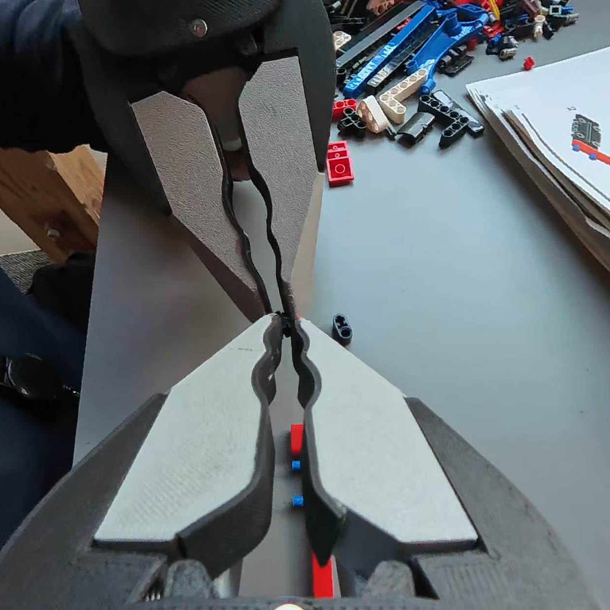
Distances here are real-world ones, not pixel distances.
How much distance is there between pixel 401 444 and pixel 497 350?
0.150 meters

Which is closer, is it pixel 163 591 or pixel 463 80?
pixel 163 591

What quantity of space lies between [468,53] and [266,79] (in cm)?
24.6

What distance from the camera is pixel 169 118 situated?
15.3 centimetres

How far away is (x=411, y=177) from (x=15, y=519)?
298 millimetres

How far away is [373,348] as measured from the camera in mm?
211

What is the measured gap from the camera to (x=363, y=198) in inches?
10.47

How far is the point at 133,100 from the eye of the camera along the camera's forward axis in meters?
0.153

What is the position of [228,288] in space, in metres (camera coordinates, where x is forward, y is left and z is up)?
(0.160, 0.031, 0.005)

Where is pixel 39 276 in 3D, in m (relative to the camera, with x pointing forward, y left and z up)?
(0.377, 0.258, 0.023)

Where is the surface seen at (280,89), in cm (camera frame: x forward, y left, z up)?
(15.6, 1.0, 7.5)

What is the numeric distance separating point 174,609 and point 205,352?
17.3cm

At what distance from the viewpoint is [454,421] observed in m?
0.189

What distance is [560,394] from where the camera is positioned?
0.635ft

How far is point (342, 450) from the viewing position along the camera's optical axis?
0.078 m

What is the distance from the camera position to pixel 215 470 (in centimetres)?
7.1

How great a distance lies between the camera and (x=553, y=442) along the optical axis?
7.16 inches

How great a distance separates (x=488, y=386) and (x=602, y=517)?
2.79 inches

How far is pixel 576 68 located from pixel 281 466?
1.108ft
